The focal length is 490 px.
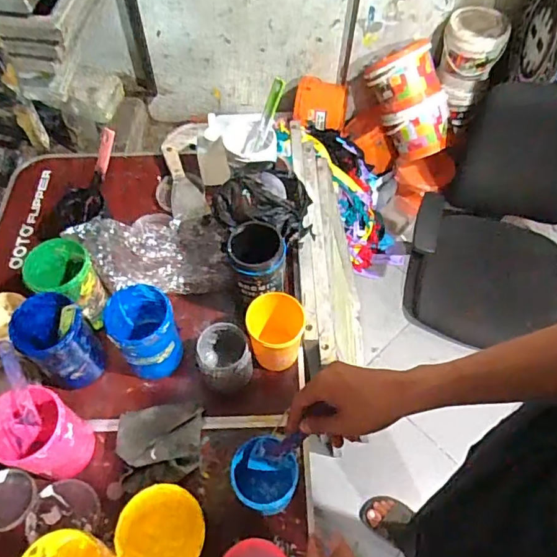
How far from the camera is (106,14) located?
1542 millimetres

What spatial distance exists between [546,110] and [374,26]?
0.596m

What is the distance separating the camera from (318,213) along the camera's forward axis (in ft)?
3.064

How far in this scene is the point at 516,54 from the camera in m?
1.471

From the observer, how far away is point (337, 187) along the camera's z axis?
1.586 m

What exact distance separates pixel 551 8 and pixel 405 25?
42.2cm

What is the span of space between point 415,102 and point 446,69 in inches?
4.96

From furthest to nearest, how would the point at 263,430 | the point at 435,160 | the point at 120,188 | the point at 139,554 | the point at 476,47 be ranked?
the point at 435,160, the point at 476,47, the point at 120,188, the point at 263,430, the point at 139,554

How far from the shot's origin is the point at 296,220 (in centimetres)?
80.6

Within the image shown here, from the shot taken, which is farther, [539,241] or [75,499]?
[539,241]

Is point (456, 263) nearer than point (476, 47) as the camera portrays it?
No

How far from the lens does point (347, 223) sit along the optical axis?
1.626 m

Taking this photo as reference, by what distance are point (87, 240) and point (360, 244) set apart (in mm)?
1040

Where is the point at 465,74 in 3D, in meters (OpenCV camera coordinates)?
(0.582, -0.634, 1.528)

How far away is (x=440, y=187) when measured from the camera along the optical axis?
5.386ft

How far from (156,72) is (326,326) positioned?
1.431 meters

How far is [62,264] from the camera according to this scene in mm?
751

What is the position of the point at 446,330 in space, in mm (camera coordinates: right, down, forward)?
(536, 168, 1571)

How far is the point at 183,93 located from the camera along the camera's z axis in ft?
6.227

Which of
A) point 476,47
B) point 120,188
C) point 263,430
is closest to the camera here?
point 263,430

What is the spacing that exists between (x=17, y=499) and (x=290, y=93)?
1559mm

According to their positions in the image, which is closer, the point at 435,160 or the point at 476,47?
the point at 476,47

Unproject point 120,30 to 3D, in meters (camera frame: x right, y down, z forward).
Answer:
(-0.519, -0.815, 1.616)
